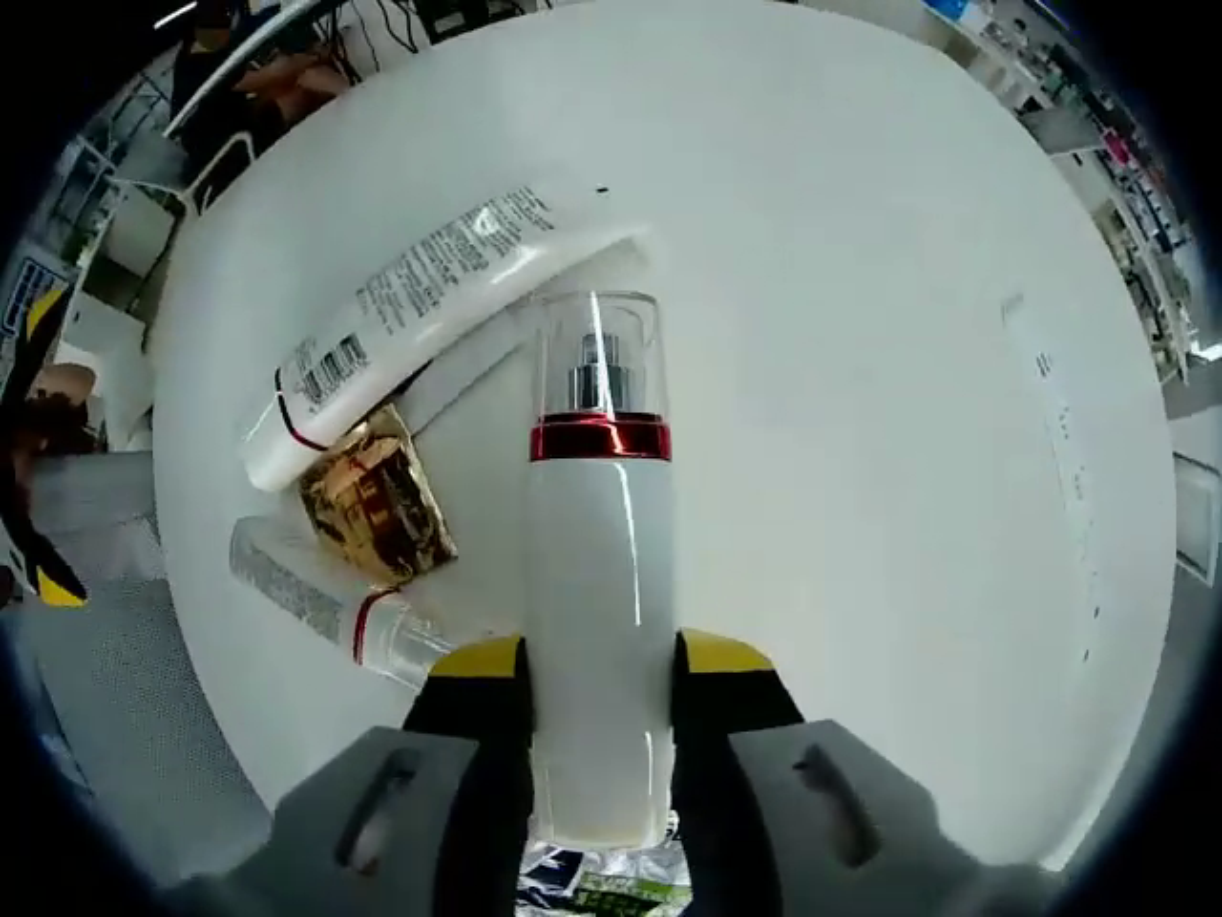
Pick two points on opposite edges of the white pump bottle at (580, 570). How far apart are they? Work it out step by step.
Actual size ≈ 3.6 cm
Endpoints: (526, 570), (673, 570)
Apparent size = 673 - 526 = 147 px
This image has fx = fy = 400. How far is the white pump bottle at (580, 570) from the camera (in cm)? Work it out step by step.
Distance = focal length * actual size / apparent size = 400 * 3.6 / 147 = 9.8 cm
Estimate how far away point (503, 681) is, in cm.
7.8
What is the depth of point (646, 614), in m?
0.089
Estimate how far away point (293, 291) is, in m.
0.160
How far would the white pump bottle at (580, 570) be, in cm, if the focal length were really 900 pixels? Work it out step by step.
Distance = focal length * actual size / apparent size = 900 * 3.6 / 147 = 22.0 cm
